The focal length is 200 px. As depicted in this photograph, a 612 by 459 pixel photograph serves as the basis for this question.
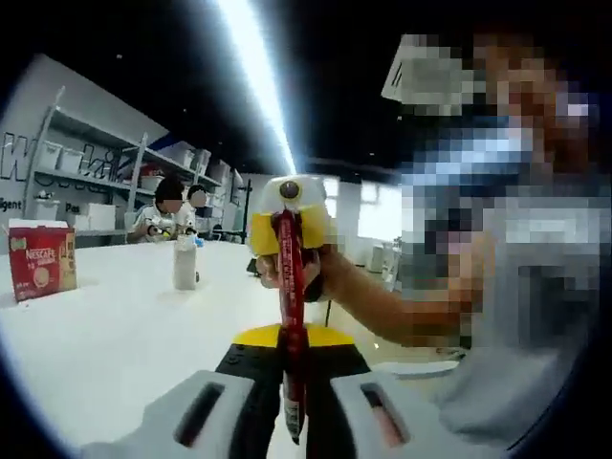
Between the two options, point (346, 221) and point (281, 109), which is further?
point (346, 221)

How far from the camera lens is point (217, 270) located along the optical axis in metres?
0.871

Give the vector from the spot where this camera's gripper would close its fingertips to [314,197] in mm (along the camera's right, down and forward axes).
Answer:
(20, -90, 103)

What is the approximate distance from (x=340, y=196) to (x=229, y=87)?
3746 millimetres

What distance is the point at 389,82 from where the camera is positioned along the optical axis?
147.7cm

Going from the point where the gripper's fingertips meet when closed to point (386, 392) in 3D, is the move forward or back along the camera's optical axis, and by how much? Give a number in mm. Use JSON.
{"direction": "back", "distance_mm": 79}

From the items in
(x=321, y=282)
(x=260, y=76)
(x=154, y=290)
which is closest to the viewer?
(x=321, y=282)

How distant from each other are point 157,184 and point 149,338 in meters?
2.927

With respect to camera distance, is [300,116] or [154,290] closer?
[154,290]

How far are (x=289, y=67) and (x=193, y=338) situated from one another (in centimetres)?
252.7

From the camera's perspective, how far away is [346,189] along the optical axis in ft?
16.528

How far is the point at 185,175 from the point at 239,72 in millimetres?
2310

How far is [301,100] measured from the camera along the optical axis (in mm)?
2440

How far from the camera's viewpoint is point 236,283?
72.0 cm

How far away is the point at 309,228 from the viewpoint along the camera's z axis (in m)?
0.124

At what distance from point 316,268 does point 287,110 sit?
10.461 feet

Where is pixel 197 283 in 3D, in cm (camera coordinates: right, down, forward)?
(-35.7, 18.0, 63.4)

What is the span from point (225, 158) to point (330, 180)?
2.852m

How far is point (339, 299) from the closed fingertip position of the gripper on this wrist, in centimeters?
16.3

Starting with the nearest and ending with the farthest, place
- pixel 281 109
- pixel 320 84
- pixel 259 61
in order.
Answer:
pixel 259 61 → pixel 320 84 → pixel 281 109

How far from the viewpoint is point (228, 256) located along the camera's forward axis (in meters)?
1.240

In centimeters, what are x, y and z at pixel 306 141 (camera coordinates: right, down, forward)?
(15.3, -182.9, 376.0)

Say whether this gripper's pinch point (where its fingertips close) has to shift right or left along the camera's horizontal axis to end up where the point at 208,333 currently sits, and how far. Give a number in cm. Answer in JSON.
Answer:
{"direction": "left", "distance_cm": 18.0}

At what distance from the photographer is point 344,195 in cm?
504.5

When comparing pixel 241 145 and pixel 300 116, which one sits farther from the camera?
pixel 241 145

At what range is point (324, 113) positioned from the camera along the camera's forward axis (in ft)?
8.937

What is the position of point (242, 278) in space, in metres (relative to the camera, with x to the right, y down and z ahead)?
(-0.231, 0.189, 0.792)
